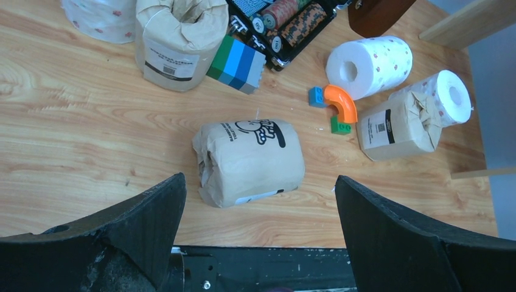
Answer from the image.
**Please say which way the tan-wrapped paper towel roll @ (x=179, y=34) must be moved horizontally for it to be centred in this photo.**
Right.

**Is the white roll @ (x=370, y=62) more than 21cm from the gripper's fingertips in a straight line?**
Yes.

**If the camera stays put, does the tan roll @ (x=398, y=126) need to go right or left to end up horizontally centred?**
Left.

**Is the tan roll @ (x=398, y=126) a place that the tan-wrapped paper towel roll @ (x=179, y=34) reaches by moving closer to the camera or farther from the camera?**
Farther.

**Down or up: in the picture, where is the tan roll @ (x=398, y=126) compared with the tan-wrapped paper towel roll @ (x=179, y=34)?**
Down.

